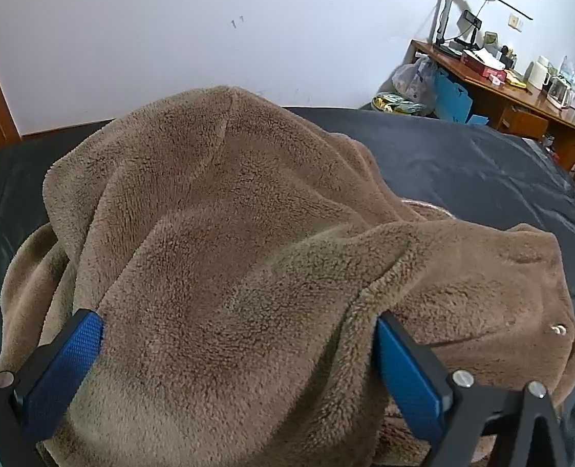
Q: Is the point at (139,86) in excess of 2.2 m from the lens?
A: no
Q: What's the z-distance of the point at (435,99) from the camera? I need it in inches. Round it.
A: 56 in
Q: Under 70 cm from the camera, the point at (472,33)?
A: no
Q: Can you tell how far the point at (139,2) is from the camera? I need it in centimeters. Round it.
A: 89 cm
